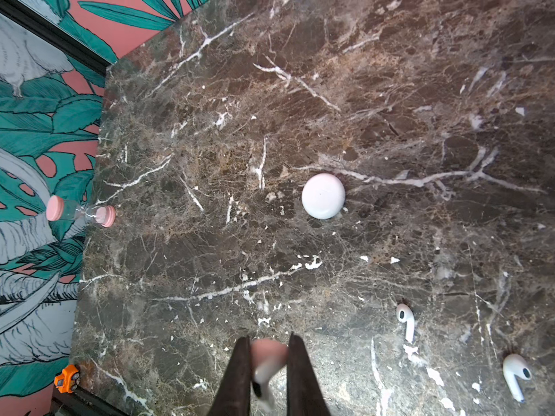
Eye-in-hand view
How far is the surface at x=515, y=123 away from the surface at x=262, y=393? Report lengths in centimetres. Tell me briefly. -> Straight line: 29.0 cm.
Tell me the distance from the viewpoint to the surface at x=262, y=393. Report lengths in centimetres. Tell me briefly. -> It's 7.9 cm away.
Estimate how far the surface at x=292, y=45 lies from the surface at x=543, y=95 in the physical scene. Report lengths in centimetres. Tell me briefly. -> Best guess: 27.6 cm.
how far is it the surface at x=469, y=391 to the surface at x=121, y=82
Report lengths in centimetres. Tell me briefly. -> approx 78.5 cm
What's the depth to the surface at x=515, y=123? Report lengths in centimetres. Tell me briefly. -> Maybe 22.1 cm.
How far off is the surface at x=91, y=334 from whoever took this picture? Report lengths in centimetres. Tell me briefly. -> Depth: 45.5 cm.
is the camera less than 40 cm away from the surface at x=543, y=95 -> Yes.
